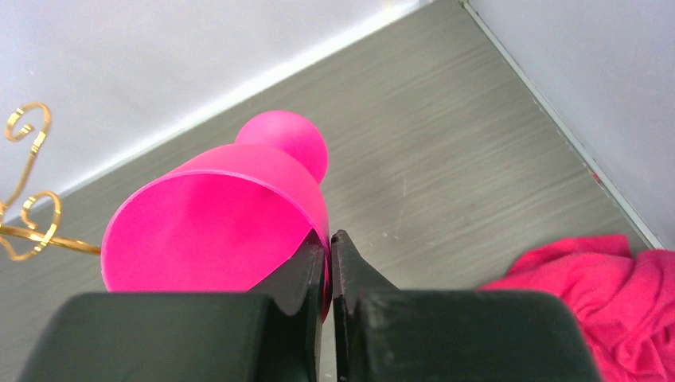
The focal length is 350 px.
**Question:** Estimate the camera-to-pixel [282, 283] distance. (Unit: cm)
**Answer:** 8.6 cm

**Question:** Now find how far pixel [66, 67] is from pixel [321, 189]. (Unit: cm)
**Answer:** 45.3 cm

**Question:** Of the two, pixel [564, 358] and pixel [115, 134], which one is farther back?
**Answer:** Pixel [115, 134]

